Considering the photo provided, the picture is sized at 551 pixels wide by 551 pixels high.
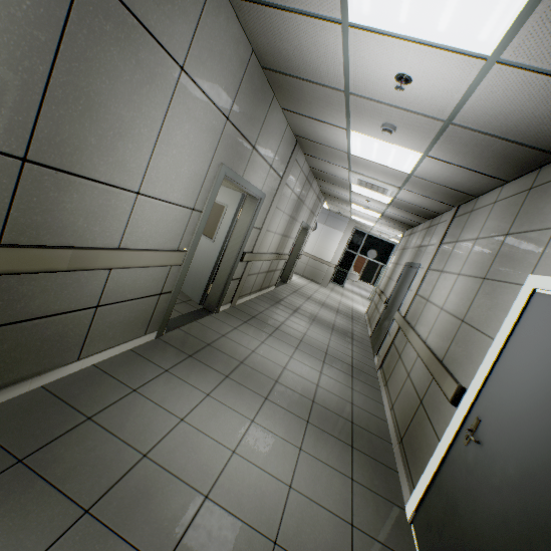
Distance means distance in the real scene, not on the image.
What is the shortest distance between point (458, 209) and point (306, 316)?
4.01m

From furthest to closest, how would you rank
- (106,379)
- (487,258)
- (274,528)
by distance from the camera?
(487,258) → (106,379) → (274,528)

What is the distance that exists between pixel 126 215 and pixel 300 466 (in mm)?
2529

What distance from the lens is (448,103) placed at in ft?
8.90

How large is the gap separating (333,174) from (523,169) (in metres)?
4.05

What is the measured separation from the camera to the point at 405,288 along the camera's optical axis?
271 inches

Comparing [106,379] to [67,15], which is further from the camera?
[106,379]

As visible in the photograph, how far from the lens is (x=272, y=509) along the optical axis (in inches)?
89.2

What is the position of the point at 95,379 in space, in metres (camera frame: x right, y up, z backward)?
(-1.53, -0.88, -2.72)

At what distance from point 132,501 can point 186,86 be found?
2.88 meters

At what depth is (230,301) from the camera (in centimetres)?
612

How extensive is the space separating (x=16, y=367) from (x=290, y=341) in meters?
4.14

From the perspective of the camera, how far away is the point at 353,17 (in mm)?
2140

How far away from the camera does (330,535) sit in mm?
2271

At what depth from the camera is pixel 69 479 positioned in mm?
1860

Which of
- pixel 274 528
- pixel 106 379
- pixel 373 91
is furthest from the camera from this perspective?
pixel 373 91

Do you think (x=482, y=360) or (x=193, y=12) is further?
(x=482, y=360)

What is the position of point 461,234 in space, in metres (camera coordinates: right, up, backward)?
(2.73, 0.62, -4.80)

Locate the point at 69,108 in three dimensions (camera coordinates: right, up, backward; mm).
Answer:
(-1140, 924, -1709)

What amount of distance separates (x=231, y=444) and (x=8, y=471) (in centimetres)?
147

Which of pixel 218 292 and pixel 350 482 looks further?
pixel 218 292

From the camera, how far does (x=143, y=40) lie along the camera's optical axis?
76.4 inches

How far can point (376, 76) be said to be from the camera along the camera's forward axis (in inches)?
107
